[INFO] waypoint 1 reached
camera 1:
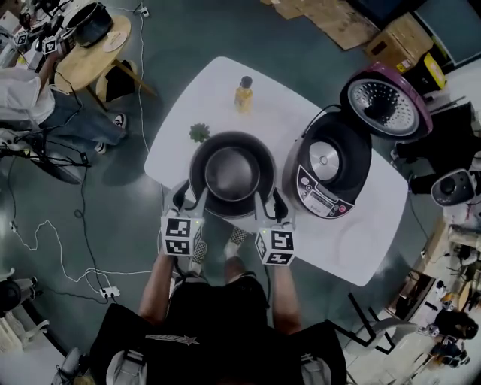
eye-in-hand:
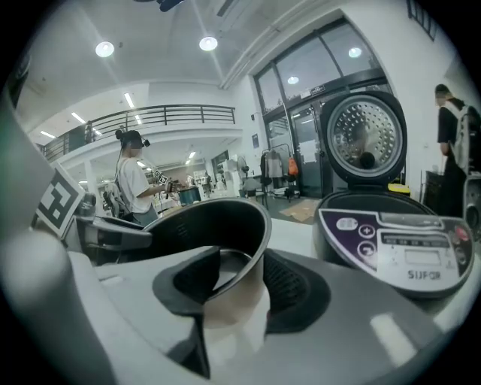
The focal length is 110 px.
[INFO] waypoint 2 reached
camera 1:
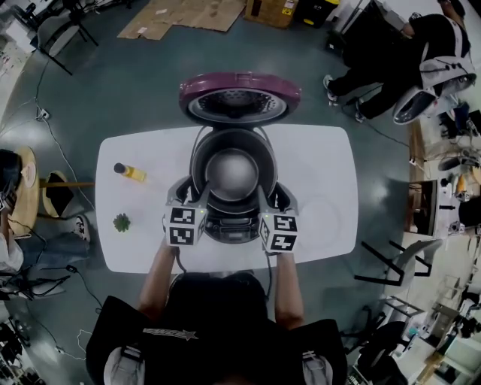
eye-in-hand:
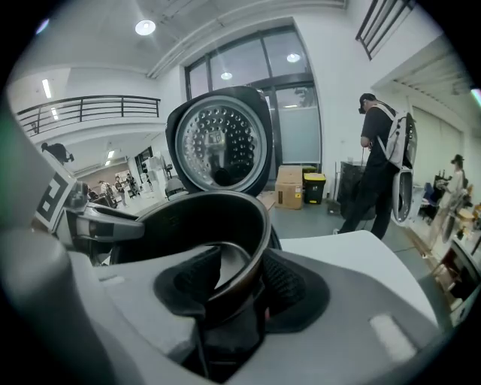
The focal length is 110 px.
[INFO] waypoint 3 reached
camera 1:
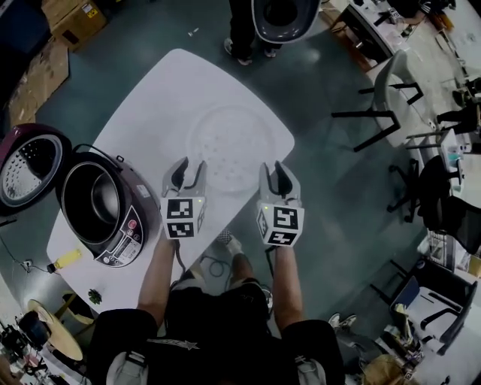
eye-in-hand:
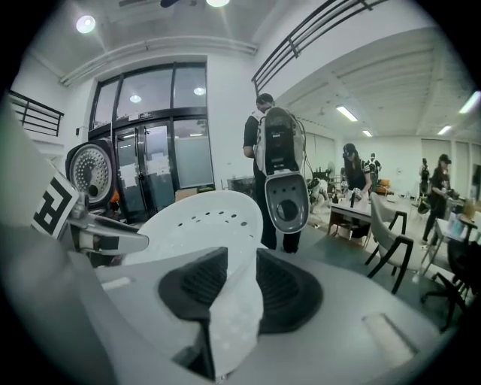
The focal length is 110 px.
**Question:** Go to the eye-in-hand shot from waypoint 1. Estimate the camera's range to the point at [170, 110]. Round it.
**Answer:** 9 ft, roughly.

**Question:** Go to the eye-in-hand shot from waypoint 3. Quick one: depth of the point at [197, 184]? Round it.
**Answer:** Maybe 9 ft.

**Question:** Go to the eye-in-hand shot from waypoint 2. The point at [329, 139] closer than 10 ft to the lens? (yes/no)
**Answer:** yes

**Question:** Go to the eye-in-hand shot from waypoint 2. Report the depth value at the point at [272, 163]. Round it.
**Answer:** Its depth is about 9 ft.

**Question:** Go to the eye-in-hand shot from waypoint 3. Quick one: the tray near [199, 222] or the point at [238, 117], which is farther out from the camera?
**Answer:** The point at [238, 117] sits farther back.

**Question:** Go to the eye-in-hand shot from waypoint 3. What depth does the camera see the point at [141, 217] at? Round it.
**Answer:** That's 8 ft.

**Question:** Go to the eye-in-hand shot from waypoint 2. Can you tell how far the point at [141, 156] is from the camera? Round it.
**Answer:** 15 ft or so.

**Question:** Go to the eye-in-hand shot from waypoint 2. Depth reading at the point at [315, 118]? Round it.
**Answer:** Maybe 6 ft.

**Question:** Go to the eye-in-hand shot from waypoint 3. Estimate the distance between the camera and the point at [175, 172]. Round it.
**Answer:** Its depth is about 8 ft.

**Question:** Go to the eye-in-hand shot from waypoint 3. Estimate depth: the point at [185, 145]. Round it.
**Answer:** Estimated at 8 ft.

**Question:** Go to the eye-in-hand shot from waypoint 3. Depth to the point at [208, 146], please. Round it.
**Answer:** Roughly 9 ft.

